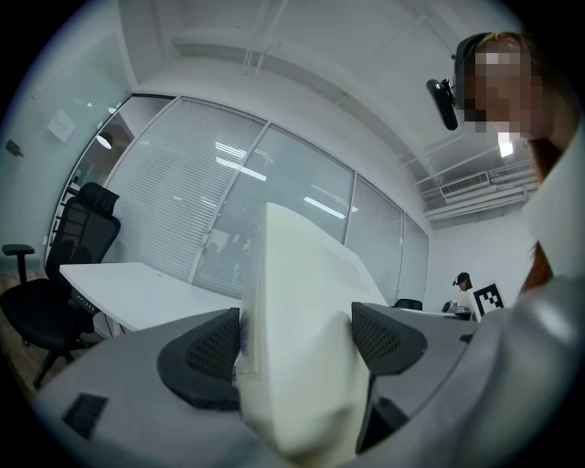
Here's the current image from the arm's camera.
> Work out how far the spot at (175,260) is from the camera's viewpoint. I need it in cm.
roughly 72.8cm
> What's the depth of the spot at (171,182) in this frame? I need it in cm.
roughly 77.4cm
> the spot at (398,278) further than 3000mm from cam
no
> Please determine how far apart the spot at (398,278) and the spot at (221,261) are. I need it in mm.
roughly 1972mm
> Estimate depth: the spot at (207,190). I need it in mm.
roughly 878mm
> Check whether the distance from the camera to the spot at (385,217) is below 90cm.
no
